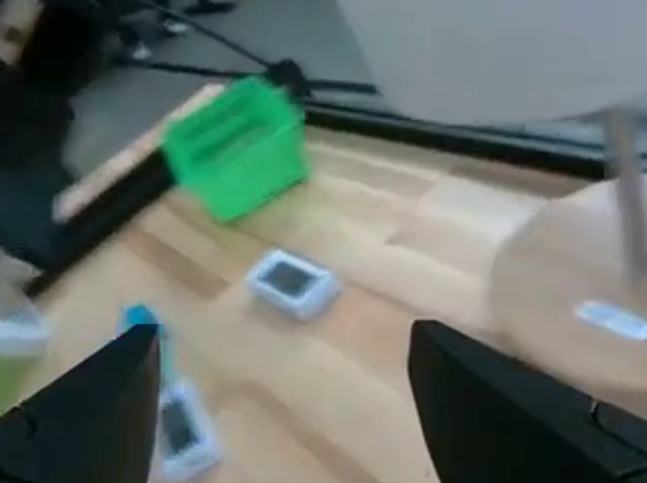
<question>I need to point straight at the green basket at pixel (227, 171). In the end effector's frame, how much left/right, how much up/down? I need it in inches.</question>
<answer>To center the green basket at pixel (227, 171) on the tool axis, the gripper moves 0.8 inches to the left and 2.8 inches down.</answer>
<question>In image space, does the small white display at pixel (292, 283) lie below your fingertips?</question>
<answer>No.</answer>
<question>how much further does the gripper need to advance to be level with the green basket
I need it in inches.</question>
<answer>Roughly 16.9 inches.</answer>
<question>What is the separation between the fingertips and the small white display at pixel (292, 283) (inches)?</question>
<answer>Around 12.9 inches to the small white display at pixel (292, 283).</answer>
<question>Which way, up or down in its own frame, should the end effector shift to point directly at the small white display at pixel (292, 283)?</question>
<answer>For pointing at the small white display at pixel (292, 283), the required vertical shift in gripper coordinates is down.</answer>
